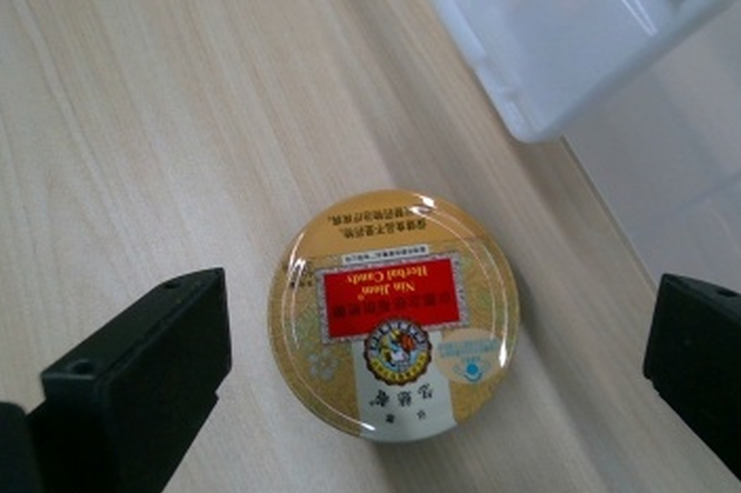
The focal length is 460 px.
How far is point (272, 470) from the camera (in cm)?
14.0
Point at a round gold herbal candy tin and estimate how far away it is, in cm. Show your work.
Pixel: (392, 304)
Edges: (393, 190), (393, 441)
Size in the image = 441 − 190 = 251 px
Real size ≈ 6.9 cm
Distance = focal length × real size ÷ size in the image = 460 × 6.9 ÷ 251 = 12.6 cm
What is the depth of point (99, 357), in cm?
6.0
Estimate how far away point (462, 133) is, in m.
0.162
